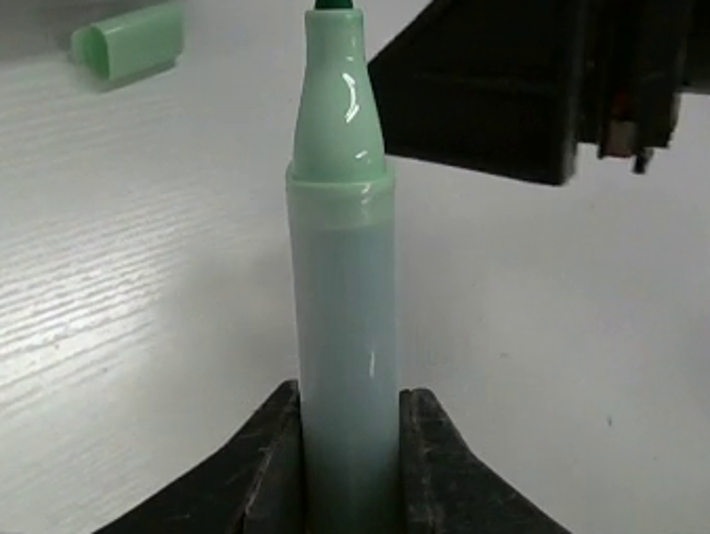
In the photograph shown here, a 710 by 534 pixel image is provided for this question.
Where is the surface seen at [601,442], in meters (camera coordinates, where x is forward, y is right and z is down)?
(0.384, 0.118, 0.084)

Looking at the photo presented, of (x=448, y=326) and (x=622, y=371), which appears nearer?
(x=448, y=326)

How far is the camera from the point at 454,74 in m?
0.226

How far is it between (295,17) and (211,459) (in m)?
0.338

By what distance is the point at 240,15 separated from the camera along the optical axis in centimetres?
39.3

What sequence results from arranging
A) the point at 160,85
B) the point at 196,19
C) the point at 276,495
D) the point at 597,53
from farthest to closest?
the point at 196,19, the point at 160,85, the point at 597,53, the point at 276,495

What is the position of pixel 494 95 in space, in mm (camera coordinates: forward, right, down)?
(221, 37, -45)

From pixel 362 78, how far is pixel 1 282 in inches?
8.71

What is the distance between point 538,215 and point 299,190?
0.345m

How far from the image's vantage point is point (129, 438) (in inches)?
11.13

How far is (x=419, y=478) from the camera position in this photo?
97 mm

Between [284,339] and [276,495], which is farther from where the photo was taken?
[284,339]

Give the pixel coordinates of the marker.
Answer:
(345, 280)

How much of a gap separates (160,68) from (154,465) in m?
0.170

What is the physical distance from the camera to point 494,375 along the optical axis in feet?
1.217

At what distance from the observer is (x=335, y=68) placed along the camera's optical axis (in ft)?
0.335

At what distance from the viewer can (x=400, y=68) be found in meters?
0.235

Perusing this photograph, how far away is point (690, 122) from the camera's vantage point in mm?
543
